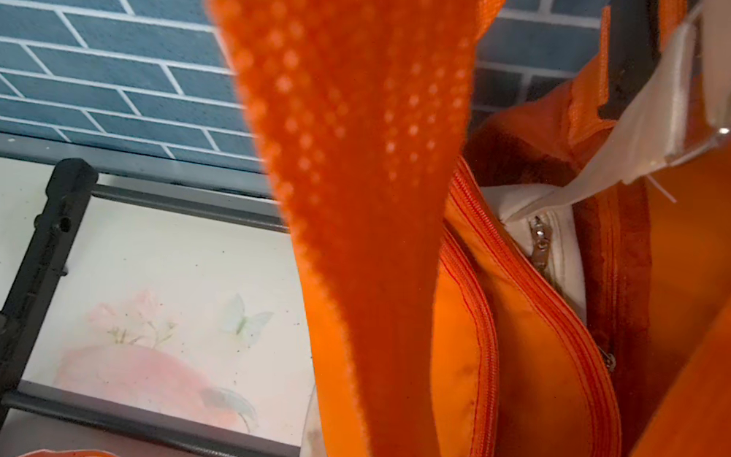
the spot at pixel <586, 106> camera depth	21.1 cm
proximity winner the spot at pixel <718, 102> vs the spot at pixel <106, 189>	the spot at pixel <718, 102>
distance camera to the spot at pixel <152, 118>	47.9 cm
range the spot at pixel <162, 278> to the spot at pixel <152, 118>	14.1 cm
